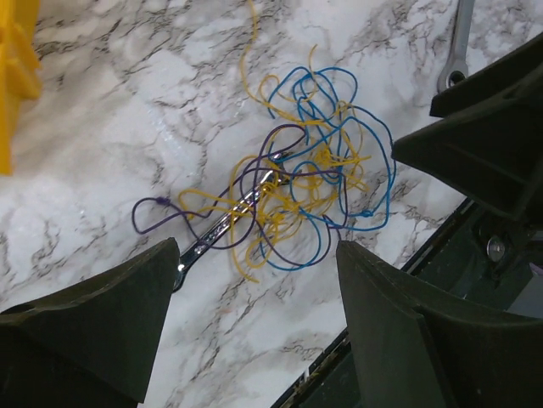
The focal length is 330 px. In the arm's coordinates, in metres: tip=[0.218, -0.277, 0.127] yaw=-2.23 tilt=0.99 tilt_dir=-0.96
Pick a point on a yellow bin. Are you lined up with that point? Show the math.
Yellow bin: pixel (19, 63)
Where the gripper would land if it went straight down: (206, 240)
Error right in the picture ≈ -0.102 m
Error up in the picture ≈ 0.086 m
Picture right, in the arm's axes = (cos(yaw), sin(yaw)) = (cos(-2.23), sin(-2.23)) = (-0.612, -0.790)
Picture up, in the arm's axes = (-sin(yaw), cos(yaw)) = (0.790, -0.612)
Move = error right × picture right + error up × picture up = -0.102 × (-0.612, -0.790) + 0.086 × (0.790, -0.612) = (0.130, 0.028) m
Goal = tip + move = (0.218, -0.277) + (0.130, 0.028) = (0.348, -0.249) m
Distance to move = √(0.130² + 0.028²) = 0.133 m
Lined up (within 0.02 m)? 0.133 ≥ 0.02, so no
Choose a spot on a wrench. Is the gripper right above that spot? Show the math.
Wrench: pixel (455, 71)
Where the gripper would land if it went straight down: (206, 240)
Error right in the picture ≈ 0.258 m
Error up in the picture ≈ 0.171 m
Picture right, in the arm's axes = (cos(yaw), sin(yaw)) = (cos(-2.23), sin(-2.23)) = (-0.612, -0.790)
Picture up, in the arm's axes = (-sin(yaw), cos(yaw)) = (0.790, -0.612)
Move = error right × picture right + error up × picture up = 0.258 × (-0.612, -0.790) + 0.171 × (0.790, -0.612) = (-0.023, -0.308) m
Goal = tip + move = (0.218, -0.277) + (-0.023, -0.308) = (0.195, -0.585) m
Distance to move = √((-0.023)² + (-0.308)²) = 0.309 m
Lined up (within 0.02 m)? 0.309 ≥ 0.02, so no
